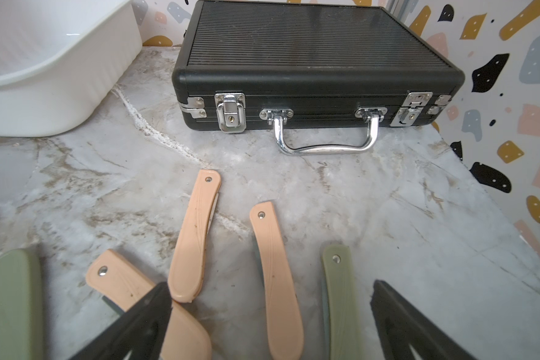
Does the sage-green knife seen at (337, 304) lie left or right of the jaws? right
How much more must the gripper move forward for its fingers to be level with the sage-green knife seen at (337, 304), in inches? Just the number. 0.9
